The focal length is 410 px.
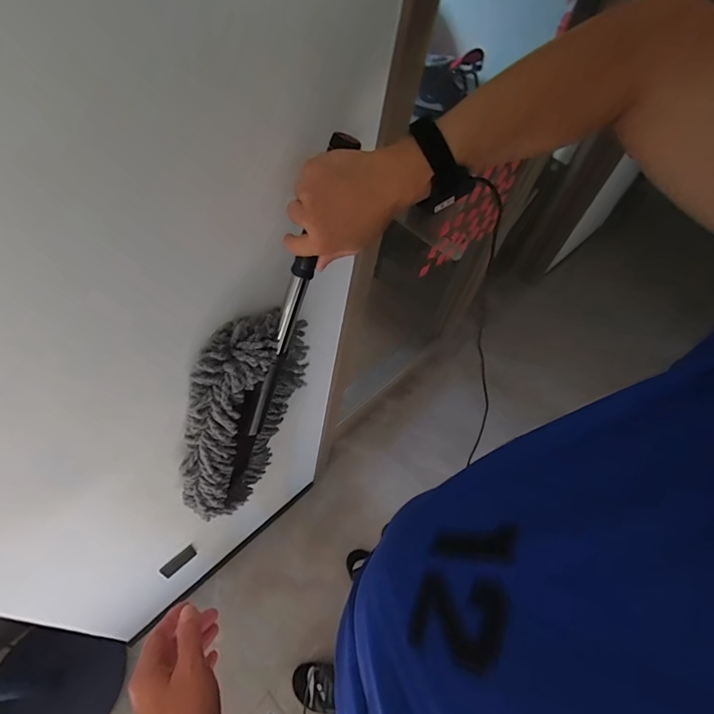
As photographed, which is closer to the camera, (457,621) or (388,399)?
(457,621)

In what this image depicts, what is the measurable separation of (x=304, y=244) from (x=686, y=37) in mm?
355

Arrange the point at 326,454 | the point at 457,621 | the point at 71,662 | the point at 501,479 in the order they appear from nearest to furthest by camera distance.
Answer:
the point at 457,621 → the point at 501,479 → the point at 71,662 → the point at 326,454

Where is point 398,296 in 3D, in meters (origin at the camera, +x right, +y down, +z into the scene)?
(0.223, -0.323, 2.180)

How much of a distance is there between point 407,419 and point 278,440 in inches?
24.67

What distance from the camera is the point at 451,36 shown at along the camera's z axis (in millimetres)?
2244

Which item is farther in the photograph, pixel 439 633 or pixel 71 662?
pixel 71 662

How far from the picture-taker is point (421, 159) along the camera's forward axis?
0.39 meters

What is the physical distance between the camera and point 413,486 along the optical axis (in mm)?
1842

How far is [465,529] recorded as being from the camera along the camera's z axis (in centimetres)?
32.7

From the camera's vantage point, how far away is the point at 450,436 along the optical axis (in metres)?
1.85

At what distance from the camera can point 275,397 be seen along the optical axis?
29.47 inches

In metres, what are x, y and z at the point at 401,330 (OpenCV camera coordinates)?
(0.249, -0.146, 2.267)

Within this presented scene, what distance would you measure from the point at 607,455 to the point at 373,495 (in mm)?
1668

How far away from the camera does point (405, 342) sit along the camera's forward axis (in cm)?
229.7

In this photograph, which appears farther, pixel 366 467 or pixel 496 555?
pixel 366 467

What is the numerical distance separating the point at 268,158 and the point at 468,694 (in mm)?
560

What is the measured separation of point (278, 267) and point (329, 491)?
1.32m

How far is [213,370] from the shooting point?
552 mm

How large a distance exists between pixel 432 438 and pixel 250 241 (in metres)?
1.42

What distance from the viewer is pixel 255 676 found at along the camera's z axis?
1.21 meters

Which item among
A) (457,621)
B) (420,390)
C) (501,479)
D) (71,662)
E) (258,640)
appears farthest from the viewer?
(420,390)

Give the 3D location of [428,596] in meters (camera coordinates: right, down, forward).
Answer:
(0.055, 0.184, 0.314)
